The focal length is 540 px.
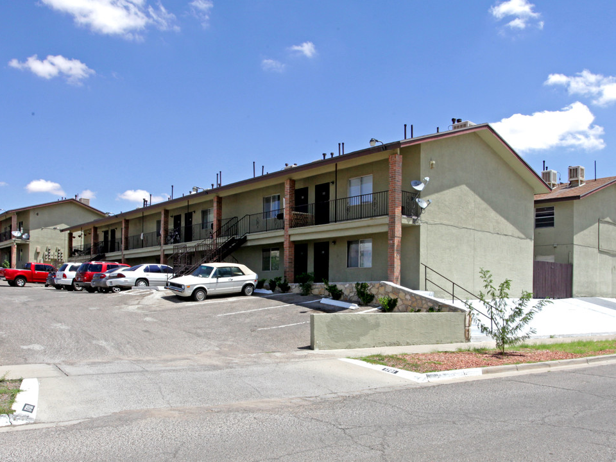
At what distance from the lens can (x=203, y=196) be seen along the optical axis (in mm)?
30948

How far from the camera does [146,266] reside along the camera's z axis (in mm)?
27204

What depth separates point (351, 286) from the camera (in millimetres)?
20474

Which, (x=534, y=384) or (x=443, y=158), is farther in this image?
(x=443, y=158)

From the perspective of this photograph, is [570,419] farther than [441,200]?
No

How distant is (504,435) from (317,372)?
4.80m

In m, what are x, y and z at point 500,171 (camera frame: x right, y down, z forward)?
(9.20, -2.87, 25.73)

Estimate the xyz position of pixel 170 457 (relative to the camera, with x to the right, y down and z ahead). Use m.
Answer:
(-1.37, 2.25, 5.30)

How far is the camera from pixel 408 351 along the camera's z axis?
1352cm

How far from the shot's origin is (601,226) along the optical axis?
3151 centimetres

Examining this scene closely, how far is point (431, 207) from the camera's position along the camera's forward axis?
21590 mm

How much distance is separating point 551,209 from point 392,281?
51.4ft

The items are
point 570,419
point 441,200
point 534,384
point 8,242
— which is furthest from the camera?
point 8,242

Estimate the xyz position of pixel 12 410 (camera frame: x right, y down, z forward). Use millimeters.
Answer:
(-3846, 2334, 6921)

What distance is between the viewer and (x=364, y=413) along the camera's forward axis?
7.39m

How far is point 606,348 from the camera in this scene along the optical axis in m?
15.2

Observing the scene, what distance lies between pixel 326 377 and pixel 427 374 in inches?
79.2

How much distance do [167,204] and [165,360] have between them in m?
23.8

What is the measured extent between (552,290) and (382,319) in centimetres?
1724

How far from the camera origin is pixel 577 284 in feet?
95.8

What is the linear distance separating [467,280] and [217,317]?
36.3ft

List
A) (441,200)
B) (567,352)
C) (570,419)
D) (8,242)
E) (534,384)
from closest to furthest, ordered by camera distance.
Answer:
(570,419)
(534,384)
(567,352)
(441,200)
(8,242)
